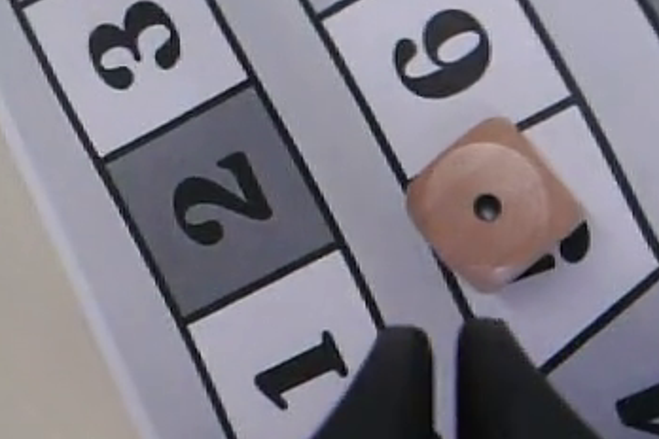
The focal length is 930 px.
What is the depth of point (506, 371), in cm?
10.0
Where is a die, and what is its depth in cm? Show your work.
Pixel: (489, 203)
Edges: (445, 152), (535, 262)
Size in the image = √((535 - 445)² + (262 - 152)²) = 142 px
Actual size ≈ 2.9 cm
Depth = focal length · actual size / size in the image = 930 · 2.9 / 142 = 19.0 cm
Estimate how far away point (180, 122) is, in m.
0.24
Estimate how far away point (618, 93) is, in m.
0.21
